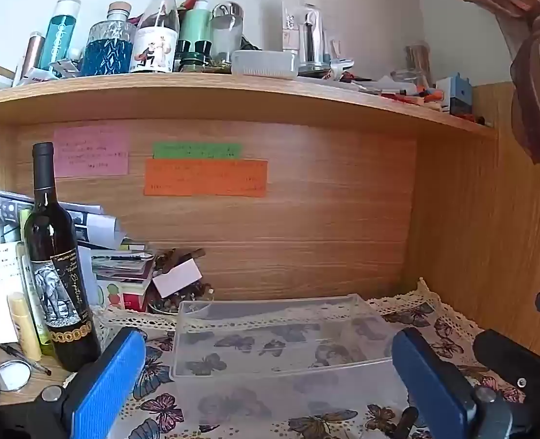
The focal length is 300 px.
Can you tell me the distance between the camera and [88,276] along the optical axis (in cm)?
34.1

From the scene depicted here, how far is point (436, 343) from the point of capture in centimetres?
39.9

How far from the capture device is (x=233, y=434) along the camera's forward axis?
0.235m

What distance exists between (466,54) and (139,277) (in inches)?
28.32

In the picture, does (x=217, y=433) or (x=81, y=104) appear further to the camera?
(x=81, y=104)

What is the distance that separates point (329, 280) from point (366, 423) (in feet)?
1.109

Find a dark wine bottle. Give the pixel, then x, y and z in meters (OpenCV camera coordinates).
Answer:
(58, 271), at (-0.243, 0.054, 0.275)

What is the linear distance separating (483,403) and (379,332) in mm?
323

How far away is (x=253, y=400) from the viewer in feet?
0.809

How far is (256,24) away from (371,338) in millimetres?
585

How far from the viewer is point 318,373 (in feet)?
0.823

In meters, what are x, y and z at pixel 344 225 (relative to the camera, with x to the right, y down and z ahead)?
(0.143, 0.010, 0.563)

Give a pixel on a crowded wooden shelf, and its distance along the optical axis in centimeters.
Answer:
[220,91], 27.9 centimeters

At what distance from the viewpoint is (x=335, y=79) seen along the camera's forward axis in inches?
11.73

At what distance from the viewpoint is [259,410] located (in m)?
0.252

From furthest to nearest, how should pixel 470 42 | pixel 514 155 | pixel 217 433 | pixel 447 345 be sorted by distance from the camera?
pixel 470 42, pixel 447 345, pixel 514 155, pixel 217 433

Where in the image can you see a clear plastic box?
[284, 345]

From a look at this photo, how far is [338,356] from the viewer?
38.4 cm

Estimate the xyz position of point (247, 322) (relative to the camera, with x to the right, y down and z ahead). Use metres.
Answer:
(-0.037, 0.164, 0.455)

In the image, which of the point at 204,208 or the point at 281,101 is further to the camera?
the point at 204,208
